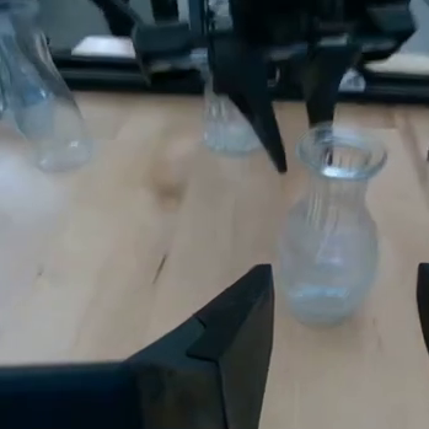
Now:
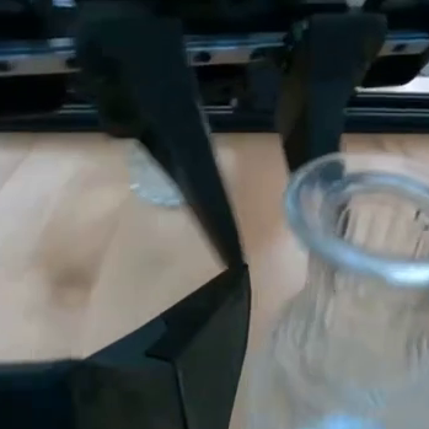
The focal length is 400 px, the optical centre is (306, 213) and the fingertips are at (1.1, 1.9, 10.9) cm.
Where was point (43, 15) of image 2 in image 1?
[194, 41]
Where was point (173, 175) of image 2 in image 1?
[253, 122]
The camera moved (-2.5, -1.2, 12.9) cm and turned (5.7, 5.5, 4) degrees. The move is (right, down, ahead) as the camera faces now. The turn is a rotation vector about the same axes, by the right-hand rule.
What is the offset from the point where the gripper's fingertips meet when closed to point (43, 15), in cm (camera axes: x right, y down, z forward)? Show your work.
Match in image 1: (194, 41)
Lens distortion: small
Corrected for the turn = (194, 41) rotated by (-5.7, -5.5, -4) degrees = (146, 91)
Shift in x = 146 - 43 = 103 px
Pixels from centre = 146 - 306 = -160 px
Depth = (focal length * move right - pixels from centre * move ahead) / shift = (400 * (-2.5) - (-160) * 12.9) / 103 = (-1000 - (-2064)) / 103 = 1064 / 103 = 10.3 cm
Right of the camera: about -6.9 cm
Down from the camera: about -5.2 cm
From the fingertips = (right, down, depth) - fingertips = (-6.9, -5.2, 10.3) - (1.1, 1.9, 10.9) = (-8.0, -7.1, -0.6) cm
Is that point where the fingertips would close? no
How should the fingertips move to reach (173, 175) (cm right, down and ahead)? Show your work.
Match in image 1: (253, 122)
Lens distortion: too large to triangulate
Estimated depth: about 12.5 cm
Right of the camera = (x - centre x) * depth / focal length = (173 - 306) * 12.5 / 400 = -4.2 cm
Down from the camera = (y - centre y) * depth / focal length = (175 - 213) * 12.5 / 400 = -1.2 cm
From the fingertips = (right, down, depth) - fingertips = (-4.2, -1.2, 12.5) - (1.1, 1.9, 10.9) = (-5.3, -3.1, 1.6) cm
Is that point where the fingertips would close? no
